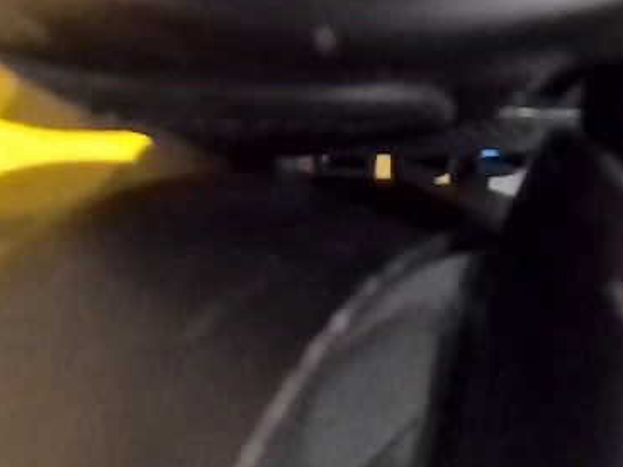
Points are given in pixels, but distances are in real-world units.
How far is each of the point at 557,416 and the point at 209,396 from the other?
0.134 ft

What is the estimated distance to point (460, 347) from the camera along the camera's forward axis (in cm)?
7.4

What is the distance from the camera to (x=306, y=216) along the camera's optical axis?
0.078 metres

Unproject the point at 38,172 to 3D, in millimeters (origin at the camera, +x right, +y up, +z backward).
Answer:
(-44, 10, -88)

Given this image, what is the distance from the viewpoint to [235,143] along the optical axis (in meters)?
0.076

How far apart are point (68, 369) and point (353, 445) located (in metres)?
0.040

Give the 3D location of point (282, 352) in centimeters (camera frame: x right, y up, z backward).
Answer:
(-0.3, -1.5, -6.3)

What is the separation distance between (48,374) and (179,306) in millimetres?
18

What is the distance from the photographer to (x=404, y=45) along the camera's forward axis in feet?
0.163

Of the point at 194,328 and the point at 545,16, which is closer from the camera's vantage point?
the point at 545,16

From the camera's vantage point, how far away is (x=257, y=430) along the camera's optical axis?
0.059 meters

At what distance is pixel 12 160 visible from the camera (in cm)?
9.0

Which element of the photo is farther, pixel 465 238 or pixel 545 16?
pixel 465 238

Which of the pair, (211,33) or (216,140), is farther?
(216,140)

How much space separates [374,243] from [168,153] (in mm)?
41

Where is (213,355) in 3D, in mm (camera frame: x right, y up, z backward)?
(-12, -15, -66)

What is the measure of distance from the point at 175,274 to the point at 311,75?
0.036 meters

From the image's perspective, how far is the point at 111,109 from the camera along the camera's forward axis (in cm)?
6.6

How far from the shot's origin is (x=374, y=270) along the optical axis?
0.064m

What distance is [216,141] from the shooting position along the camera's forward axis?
7.6 centimetres
